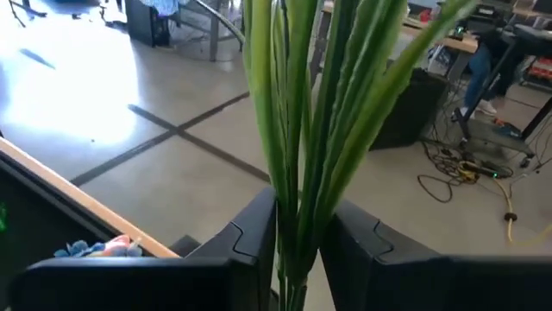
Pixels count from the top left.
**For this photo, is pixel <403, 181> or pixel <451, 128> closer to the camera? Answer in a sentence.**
Weighing pixel <403, 181> against pixel <451, 128> for camera distance, the nearer is pixel <403, 181>.

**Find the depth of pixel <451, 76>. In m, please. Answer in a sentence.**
Pixel <451, 76> is at a depth of 2.19 m.

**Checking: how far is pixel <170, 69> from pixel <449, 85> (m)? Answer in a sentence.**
Pixel <170, 69> and pixel <449, 85> are 2.46 m apart.

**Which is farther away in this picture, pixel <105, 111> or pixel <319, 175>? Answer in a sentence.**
Given pixel <105, 111> and pixel <319, 175>, the farther one from the lens is pixel <105, 111>.

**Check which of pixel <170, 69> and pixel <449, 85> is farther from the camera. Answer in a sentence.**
Checking pixel <170, 69> against pixel <449, 85>, the farther from the camera turns out to be pixel <170, 69>.

